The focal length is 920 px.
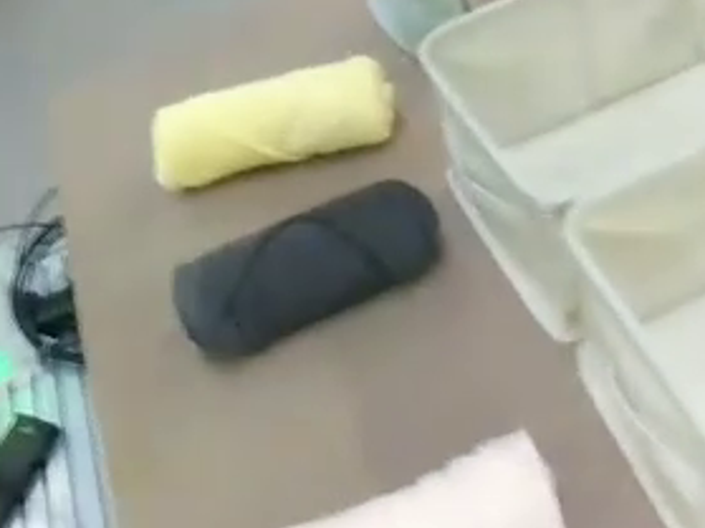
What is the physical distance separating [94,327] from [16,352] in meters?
0.254

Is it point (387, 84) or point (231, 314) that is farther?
point (387, 84)

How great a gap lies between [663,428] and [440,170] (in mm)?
376

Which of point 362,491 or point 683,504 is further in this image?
point 362,491

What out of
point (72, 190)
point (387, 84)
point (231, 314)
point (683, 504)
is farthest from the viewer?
point (72, 190)

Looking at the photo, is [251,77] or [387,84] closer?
[387,84]

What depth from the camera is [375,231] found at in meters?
0.685

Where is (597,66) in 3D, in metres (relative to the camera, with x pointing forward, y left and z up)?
(0.757, -0.211, 0.168)

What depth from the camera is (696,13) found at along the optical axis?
75.2 cm

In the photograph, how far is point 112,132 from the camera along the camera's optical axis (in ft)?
3.253

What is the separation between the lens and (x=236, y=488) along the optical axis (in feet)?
2.107

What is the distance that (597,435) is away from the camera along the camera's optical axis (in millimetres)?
592

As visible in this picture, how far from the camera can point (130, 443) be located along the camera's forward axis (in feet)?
2.281

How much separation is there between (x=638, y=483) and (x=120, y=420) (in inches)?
15.81

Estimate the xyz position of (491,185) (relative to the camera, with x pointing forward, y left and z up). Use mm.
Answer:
(653, -100, 56)

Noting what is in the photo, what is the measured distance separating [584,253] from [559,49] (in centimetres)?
28.0

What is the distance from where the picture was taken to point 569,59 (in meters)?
0.746

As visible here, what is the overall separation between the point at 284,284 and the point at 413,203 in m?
0.116

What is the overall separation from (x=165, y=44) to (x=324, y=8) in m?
0.202

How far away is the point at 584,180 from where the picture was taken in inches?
29.04

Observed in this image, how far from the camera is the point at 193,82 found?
1.008 metres

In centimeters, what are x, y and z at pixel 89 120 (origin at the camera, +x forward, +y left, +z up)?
(102.0, 29.9, 16.8)

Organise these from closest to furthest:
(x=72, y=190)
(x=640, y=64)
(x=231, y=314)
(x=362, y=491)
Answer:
(x=362, y=491) → (x=231, y=314) → (x=640, y=64) → (x=72, y=190)
